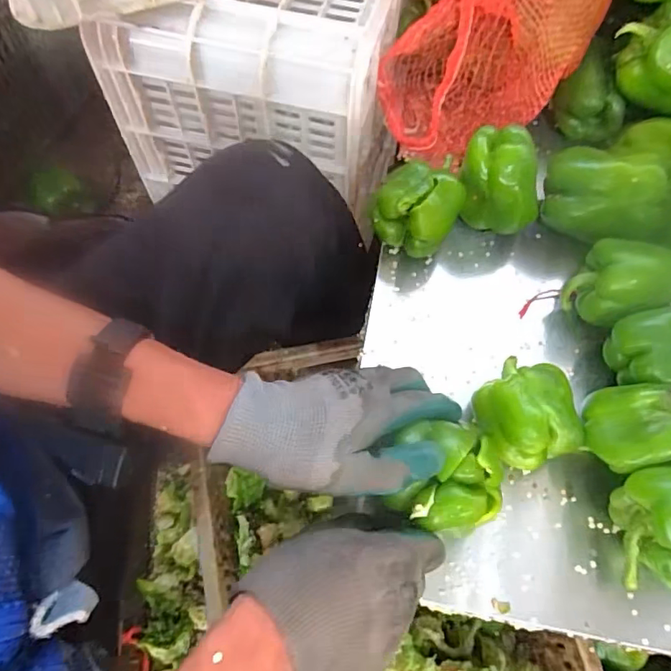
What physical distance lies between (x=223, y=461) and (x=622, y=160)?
45.0 cm

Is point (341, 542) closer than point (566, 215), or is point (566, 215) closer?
point (341, 542)

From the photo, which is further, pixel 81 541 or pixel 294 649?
pixel 81 541

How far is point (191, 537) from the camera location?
69.6cm

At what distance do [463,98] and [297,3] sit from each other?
0.20 metres

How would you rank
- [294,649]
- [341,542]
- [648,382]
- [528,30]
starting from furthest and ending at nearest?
[528,30] > [648,382] > [341,542] > [294,649]

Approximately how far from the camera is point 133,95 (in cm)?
56.7

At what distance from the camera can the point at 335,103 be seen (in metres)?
0.51

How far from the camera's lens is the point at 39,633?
345mm

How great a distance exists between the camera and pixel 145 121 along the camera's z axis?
59.8 cm

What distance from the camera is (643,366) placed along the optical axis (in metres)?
0.44

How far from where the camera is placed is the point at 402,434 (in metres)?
0.38

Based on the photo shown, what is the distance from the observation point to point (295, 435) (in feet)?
1.13

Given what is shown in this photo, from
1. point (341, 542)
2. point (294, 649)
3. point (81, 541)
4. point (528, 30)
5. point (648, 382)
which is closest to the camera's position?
point (294, 649)

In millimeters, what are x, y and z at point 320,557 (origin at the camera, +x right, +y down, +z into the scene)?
(-9, 140, 330)

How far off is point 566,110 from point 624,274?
24.2 centimetres

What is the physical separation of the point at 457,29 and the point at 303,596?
0.55m

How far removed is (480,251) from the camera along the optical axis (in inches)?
21.46

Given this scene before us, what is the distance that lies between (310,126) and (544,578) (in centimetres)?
47.2

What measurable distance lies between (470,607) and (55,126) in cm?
107.1

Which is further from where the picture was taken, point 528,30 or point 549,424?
point 528,30

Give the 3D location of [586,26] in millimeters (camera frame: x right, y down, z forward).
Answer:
(249, -306, 519)

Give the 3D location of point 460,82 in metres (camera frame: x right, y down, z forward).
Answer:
(0.133, -0.269, 0.558)
